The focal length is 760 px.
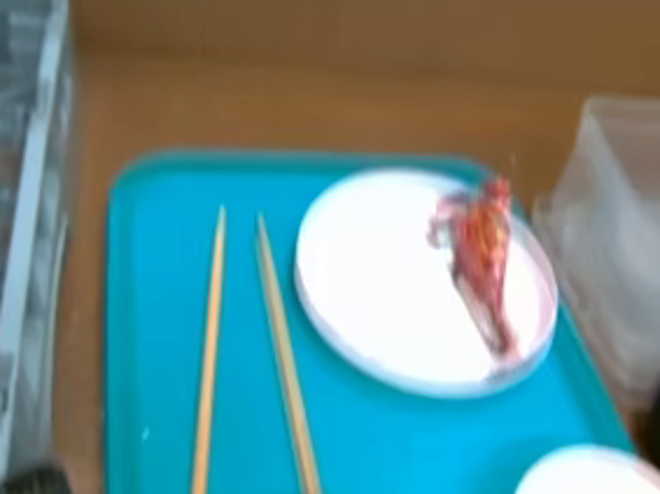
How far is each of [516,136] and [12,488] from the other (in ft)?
2.134

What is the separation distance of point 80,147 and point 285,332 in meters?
0.204

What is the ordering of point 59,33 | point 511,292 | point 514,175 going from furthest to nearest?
1. point 514,175
2. point 511,292
3. point 59,33

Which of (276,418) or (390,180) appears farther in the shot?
(390,180)

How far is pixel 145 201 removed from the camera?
546mm

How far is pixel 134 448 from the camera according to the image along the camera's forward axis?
0.421 metres

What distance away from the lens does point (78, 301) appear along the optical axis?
48.4cm

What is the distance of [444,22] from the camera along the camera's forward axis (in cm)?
69.0

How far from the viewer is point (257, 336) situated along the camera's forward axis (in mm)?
486

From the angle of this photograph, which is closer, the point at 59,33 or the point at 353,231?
the point at 59,33

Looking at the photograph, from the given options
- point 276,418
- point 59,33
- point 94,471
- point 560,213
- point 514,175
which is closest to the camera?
point 94,471

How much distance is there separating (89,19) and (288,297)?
0.303 metres

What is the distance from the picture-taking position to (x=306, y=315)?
50.2cm

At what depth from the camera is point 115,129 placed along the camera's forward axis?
0.598m

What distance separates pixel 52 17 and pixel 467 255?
311 millimetres

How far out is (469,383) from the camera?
18.90 inches

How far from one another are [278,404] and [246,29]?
13.88 inches

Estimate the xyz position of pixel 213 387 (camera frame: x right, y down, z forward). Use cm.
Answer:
(-6.5, 8.2, 45.6)

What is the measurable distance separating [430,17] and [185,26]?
0.214 meters

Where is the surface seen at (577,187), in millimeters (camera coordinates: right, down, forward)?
(190, -46, 562)

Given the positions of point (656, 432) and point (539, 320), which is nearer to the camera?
point (656, 432)

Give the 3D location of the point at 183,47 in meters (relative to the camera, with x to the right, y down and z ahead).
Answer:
(-0.123, -0.171, 0.673)

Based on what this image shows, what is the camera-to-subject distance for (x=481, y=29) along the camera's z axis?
70.2 centimetres
